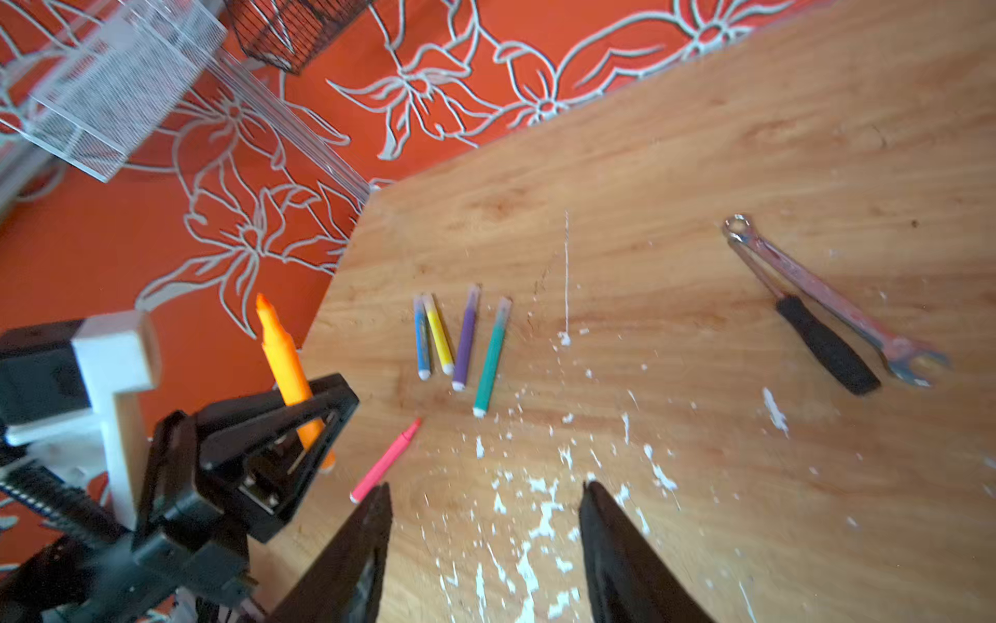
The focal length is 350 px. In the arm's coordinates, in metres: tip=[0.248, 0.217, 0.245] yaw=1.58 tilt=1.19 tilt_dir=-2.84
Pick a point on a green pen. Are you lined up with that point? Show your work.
Green pen: pixel (490, 361)
Going straight down, the gripper lands at: (672, 542)
Error right in the image ≈ -0.141 m
Error up in the image ≈ 0.168 m
Image right, in the arm's axes = (cos(yaw), sin(yaw)) = (cos(1.58), sin(1.58)) = (-0.009, 1.000)
Image up, in the arm's axes = (-sin(yaw), cos(yaw)) = (-1.000, -0.009)
Move = error right × image right + error up × image up = -0.141 × (-0.009, 1.000) + 0.168 × (-1.000, -0.009) = (-0.167, -0.143) m
Target = tip + move = (0.248, 0.217) + (-0.167, -0.143) = (0.081, 0.074) m
Distance to move = √((-0.167)² + (-0.143)²) = 0.220 m
Lined up (within 0.02 m)? 0.220 ≥ 0.02, so no
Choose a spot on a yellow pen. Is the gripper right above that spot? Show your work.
Yellow pen: pixel (439, 336)
Going straight down, the gripper lands at: (672, 542)
Error right in the image ≈ -0.220 m
Error up in the image ≈ 0.223 m
Image right, in the arm's axes = (cos(yaw), sin(yaw)) = (cos(1.58), sin(1.58)) = (-0.009, 1.000)
Image up, in the arm's axes = (-sin(yaw), cos(yaw)) = (-1.000, -0.009)
Move = error right × image right + error up × image up = -0.220 × (-0.009, 1.000) + 0.223 × (-1.000, -0.009) = (-0.221, -0.222) m
Target = tip + move = (0.248, 0.217) + (-0.221, -0.222) = (0.027, -0.005) m
Distance to move = √((-0.221)² + (-0.222)²) = 0.313 m
Lined up (within 0.02 m)? 0.313 ≥ 0.02, so no
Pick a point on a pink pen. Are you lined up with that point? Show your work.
Pink pen: pixel (385, 461)
Going straight down, the gripper lands at: (672, 542)
Error right in the image ≈ -0.299 m
Error up in the image ≈ 0.089 m
Image right, in the arm's axes = (cos(yaw), sin(yaw)) = (cos(1.58), sin(1.58)) = (-0.009, 1.000)
Image up, in the arm's axes = (-sin(yaw), cos(yaw)) = (-1.000, -0.009)
Move = error right × image right + error up × image up = -0.299 × (-0.009, 1.000) + 0.089 × (-1.000, -0.009) = (-0.086, -0.300) m
Target = tip + move = (0.248, 0.217) + (-0.086, -0.300) = (0.162, -0.083) m
Distance to move = √((-0.086)² + (-0.300)²) = 0.312 m
Lined up (within 0.02 m)? 0.312 ≥ 0.02, so no
